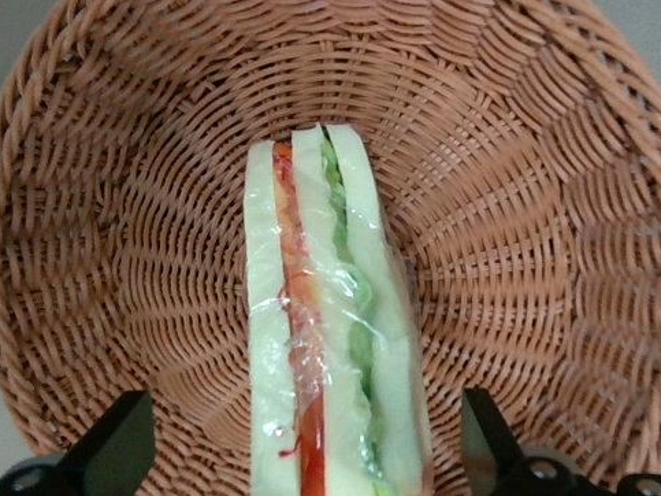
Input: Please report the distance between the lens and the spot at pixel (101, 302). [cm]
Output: Around 27.3 cm.
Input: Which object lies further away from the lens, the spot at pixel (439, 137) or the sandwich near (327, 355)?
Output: The spot at pixel (439, 137).
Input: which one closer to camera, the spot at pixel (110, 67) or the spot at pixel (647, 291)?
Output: The spot at pixel (647, 291).
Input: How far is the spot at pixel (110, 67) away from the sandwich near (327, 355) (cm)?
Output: Around 15.1 cm.
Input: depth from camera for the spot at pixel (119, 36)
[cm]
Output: Around 21.0 cm.
